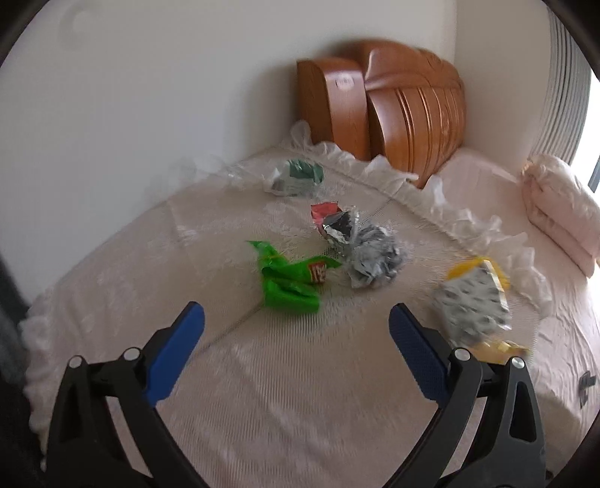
The range from the camera to the crumpled silver wrapper seen at (369, 250) is 0.210 m.
The range from the camera to the point at (366, 404) is 0.149 m.
The range from the camera to the bright green wrapper seen at (291, 280) is 0.206 m.
The range from the camera to the point at (240, 314) is 0.213 m.
The range from the camera to the white wall seen at (150, 94) is 0.257 m.
The range from the camera to the point at (231, 52) is 0.297 m.
A string stretched from the bright green wrapper seen at (291, 280) to the crumpled silver wrapper seen at (369, 250) would measure 0.079 m.
The depth of the point at (427, 402) is 0.140 m.
